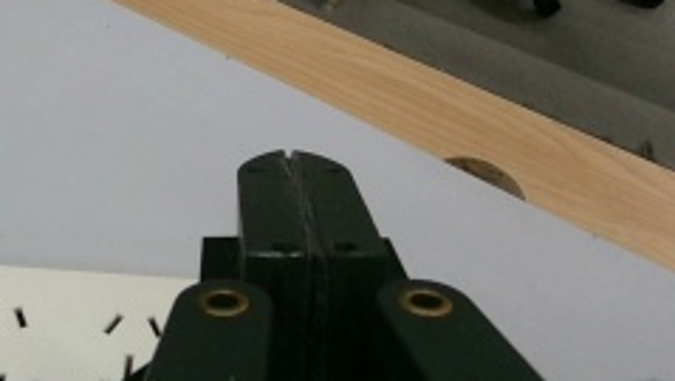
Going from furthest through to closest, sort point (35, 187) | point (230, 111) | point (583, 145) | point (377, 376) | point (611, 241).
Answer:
1. point (583, 145)
2. point (611, 241)
3. point (230, 111)
4. point (35, 187)
5. point (377, 376)

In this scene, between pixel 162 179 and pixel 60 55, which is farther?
pixel 60 55

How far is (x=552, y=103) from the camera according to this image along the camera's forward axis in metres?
1.430

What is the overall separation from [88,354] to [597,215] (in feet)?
0.853

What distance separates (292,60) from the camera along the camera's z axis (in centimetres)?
37.6

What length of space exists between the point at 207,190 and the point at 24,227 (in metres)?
0.079

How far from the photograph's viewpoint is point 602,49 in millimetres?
1619

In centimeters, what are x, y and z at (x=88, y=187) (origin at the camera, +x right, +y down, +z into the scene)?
(-10.9, -0.1, 25.6)

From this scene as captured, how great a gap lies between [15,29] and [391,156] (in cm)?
21.7

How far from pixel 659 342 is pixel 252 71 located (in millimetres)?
220

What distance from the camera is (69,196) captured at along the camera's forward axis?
0.251 metres

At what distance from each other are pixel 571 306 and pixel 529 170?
101 millimetres

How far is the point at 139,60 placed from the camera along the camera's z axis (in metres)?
0.318

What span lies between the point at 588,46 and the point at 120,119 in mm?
1543

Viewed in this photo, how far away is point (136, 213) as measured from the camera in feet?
0.828

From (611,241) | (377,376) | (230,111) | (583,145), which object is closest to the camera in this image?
(377,376)

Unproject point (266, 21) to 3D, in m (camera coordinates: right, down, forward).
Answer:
(-0.047, -0.112, 0.401)

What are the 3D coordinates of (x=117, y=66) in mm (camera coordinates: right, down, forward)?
(-118, -66, 312)

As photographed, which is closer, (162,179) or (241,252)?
(241,252)

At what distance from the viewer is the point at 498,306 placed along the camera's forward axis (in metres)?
0.261

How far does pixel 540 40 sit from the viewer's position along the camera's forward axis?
1.597 meters

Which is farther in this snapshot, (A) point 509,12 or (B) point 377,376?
(A) point 509,12

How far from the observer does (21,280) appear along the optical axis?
0.638 ft
